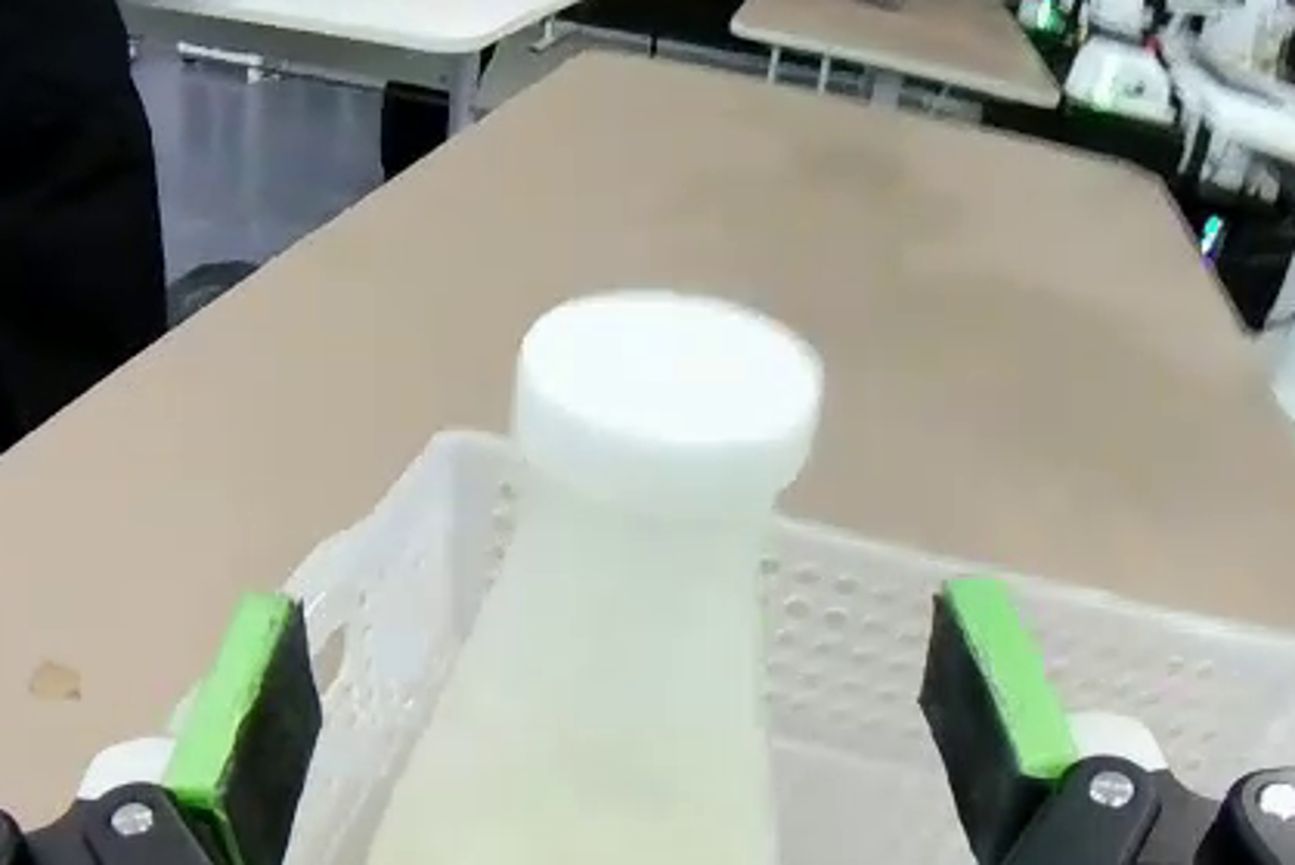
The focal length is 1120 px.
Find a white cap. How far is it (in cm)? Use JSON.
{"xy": [655, 398], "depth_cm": 17.4}
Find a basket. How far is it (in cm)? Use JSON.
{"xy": [1231, 699], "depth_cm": 29.8}
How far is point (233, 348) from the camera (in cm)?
50.1
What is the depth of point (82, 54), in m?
1.01
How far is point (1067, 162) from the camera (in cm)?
101.5
